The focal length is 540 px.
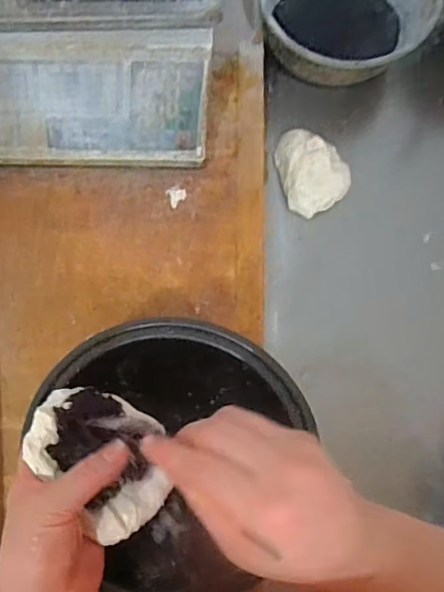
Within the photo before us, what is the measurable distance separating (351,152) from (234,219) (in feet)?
0.64

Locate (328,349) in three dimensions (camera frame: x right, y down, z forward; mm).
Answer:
(114, 67, 646)

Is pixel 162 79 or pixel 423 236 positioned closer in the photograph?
pixel 162 79

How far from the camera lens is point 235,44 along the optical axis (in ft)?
2.52

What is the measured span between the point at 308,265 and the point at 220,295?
0.12m

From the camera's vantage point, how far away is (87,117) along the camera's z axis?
0.62 m

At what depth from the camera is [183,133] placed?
0.64 m

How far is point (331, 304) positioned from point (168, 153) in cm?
24.5

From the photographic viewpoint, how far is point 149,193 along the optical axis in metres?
0.66

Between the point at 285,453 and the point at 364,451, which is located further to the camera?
the point at 364,451

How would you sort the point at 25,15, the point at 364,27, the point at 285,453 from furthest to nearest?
the point at 364,27 → the point at 25,15 → the point at 285,453

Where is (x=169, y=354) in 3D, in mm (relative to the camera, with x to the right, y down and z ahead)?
(-49, 55, 497)

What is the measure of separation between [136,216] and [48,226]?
10.1cm

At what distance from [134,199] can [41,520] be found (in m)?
0.44

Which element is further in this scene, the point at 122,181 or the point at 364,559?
the point at 122,181

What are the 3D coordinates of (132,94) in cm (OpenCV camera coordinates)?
(-9.9, -19.6, 62.0)

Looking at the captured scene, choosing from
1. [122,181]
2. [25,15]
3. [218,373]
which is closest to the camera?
[218,373]

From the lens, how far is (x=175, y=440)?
0.30 meters

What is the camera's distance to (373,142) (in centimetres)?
81.9

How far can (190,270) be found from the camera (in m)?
0.63

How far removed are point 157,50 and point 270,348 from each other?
1.065 ft

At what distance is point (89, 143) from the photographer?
2.056 feet

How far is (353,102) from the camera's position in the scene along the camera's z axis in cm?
83.3
